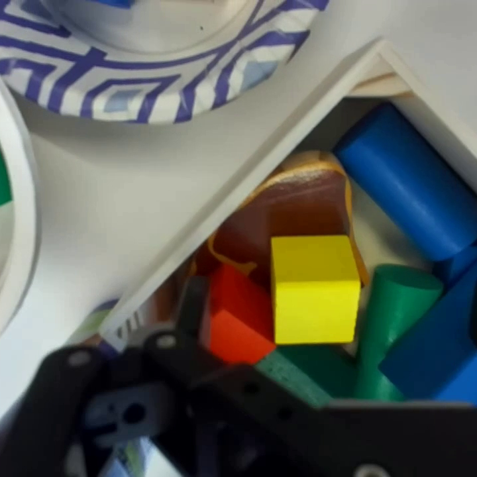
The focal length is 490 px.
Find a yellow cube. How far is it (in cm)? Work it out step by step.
Position in the image: (317, 292)
Edge pixels: (314, 235), (317, 343)
Apparent size = sqrt((317 - 314)**2 + (343 - 235)**2) = 108 px
Physical size ~ 4.1 cm
Depth = focal length * physical size / apparent size = 490 * 4.1 / 108 = 18.6 cm
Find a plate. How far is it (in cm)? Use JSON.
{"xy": [118, 93], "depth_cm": 17.2}
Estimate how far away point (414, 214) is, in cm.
18.6
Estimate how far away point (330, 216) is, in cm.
18.9
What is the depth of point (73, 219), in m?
0.223
